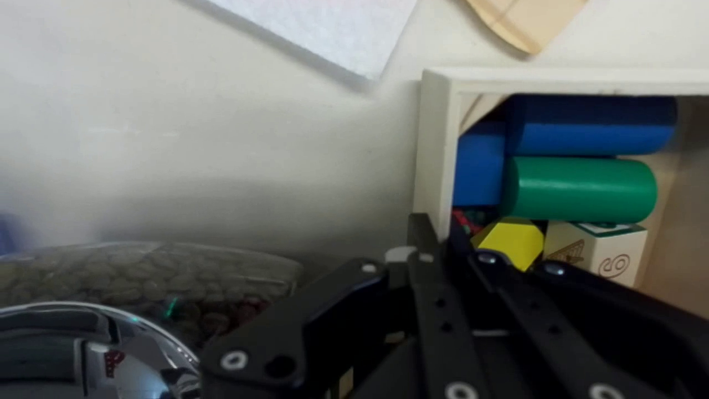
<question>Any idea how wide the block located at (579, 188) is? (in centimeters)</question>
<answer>roughly 2.7 cm</answer>
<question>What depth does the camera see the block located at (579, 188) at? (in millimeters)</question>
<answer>roughly 167 mm</answer>
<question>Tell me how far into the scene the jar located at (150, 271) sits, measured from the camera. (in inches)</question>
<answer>roughly 6.2 in</answer>
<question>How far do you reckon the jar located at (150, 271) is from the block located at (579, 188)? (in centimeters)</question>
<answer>roughly 17.5 cm</answer>
